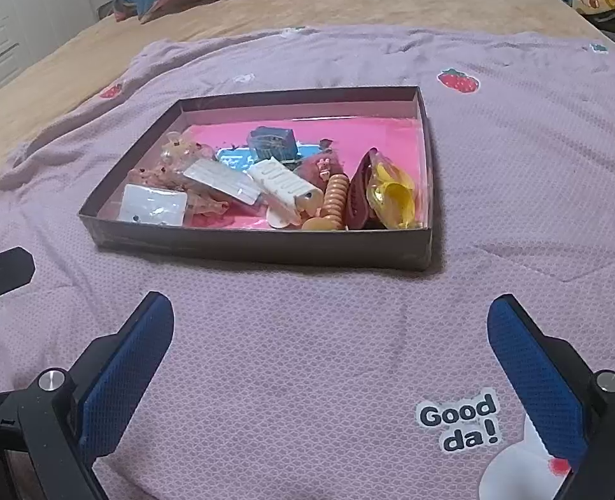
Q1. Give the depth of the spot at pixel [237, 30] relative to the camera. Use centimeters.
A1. 79.7 centimeters

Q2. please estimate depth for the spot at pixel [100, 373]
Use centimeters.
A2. 7.6 centimeters

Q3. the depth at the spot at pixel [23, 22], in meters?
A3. 1.693 meters

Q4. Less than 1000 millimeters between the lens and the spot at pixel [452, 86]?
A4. Yes

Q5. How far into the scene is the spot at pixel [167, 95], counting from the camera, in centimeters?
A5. 53.8 centimeters

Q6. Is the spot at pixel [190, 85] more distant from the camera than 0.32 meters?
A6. Yes

